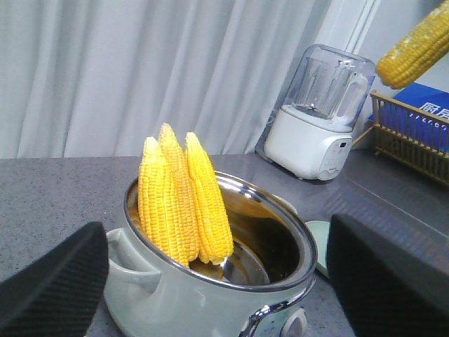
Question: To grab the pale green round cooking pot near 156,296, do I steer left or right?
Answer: Left for the pale green round cooking pot near 156,296.

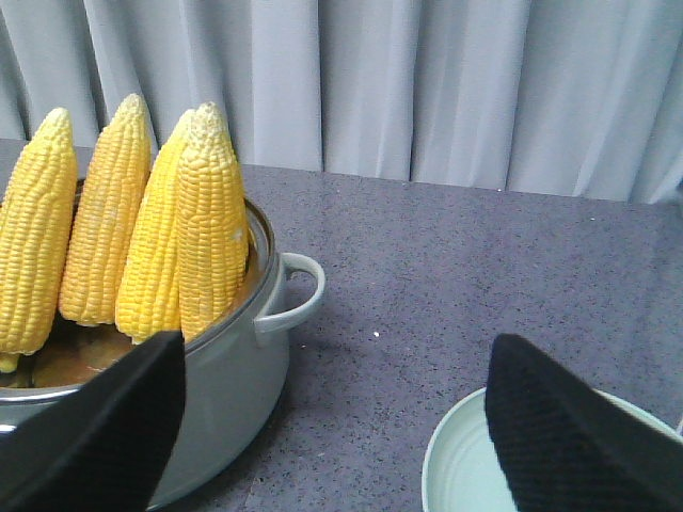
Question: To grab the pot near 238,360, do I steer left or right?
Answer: Left for the pot near 238,360.

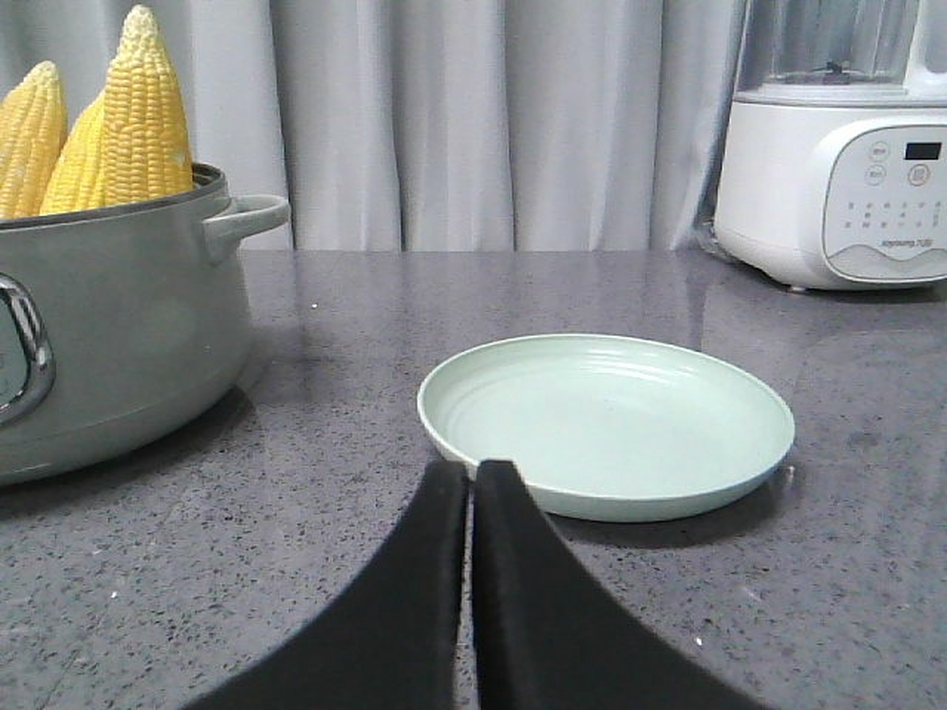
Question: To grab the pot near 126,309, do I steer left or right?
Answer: Left for the pot near 126,309.

